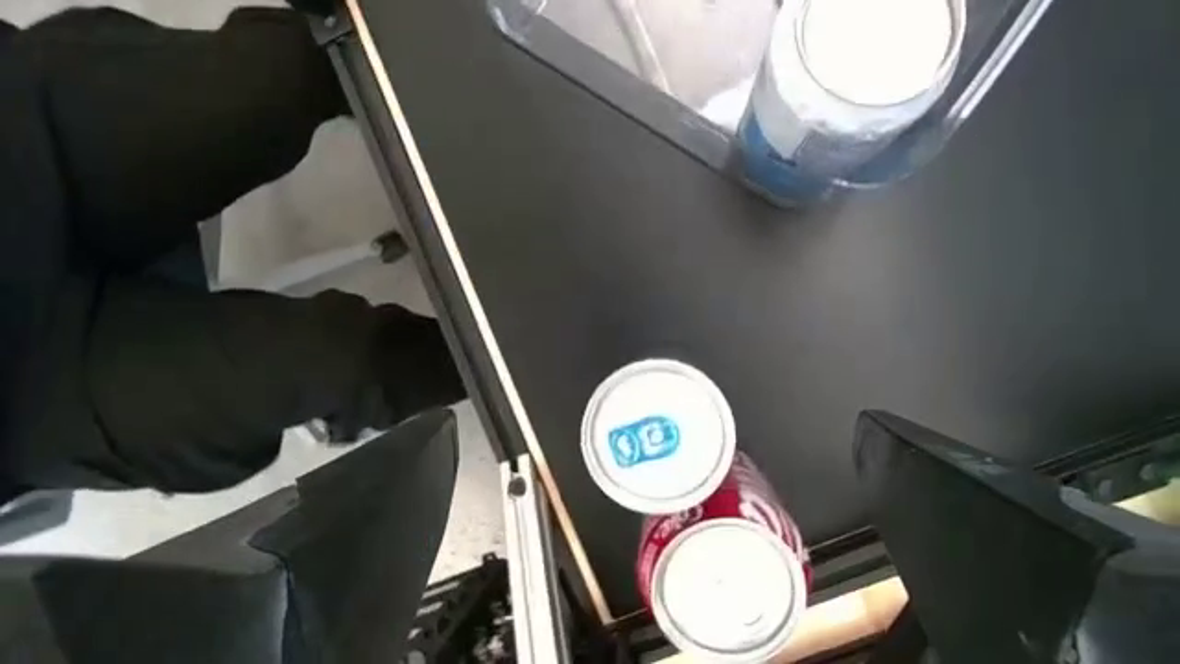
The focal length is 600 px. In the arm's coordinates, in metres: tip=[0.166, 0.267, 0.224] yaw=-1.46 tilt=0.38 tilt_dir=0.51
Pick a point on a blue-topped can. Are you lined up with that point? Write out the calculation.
Blue-topped can: at (657, 439)
Spot straight below the gripper: (672, 388)
Error right in the image ≈ -0.005 m
Error up in the image ≈ -0.017 m
Image right, in the arm's axes = (cos(yaw), sin(yaw)) = (cos(-1.46), sin(-1.46)) = (0.111, -0.994)
Image up, in the arm's axes = (-sin(yaw), cos(yaw)) = (0.994, 0.111)
Move = error right * image right + error up * image up = -0.005 * (0.111, -0.994) + (-0.017) * (0.994, 0.111) = (-0.017, 0.003) m
Target = tip + move = (0.166, 0.267) + (-0.017, 0.003) = (0.149, 0.270) m
Length of the move = sqrt((-0.017)^2 + 0.003^2) = 0.017 m
Lined up (within 0.02 m)? 0.017 < 0.02, so yes
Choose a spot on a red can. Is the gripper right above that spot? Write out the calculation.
Red can: at (725, 572)
Spot straight below the gripper: (672, 388)
Error right in the image ≈ 0.018 m
Error up in the image ≈ -0.065 m
Image right, in the arm's axes = (cos(yaw), sin(yaw)) = (cos(-1.46), sin(-1.46)) = (0.111, -0.994)
Image up, in the arm's axes = (-sin(yaw), cos(yaw)) = (0.994, 0.111)
Move = error right * image right + error up * image up = 0.018 * (0.111, -0.994) + (-0.065) * (0.994, 0.111) = (-0.063, -0.025) m
Target = tip + move = (0.166, 0.267) + (-0.063, -0.025) = (0.103, 0.242) m
Length of the move = sqrt((-0.063)^2 + (-0.025)^2) = 0.068 m
Lined up (within 0.02 m)? 0.068 >= 0.02, so no
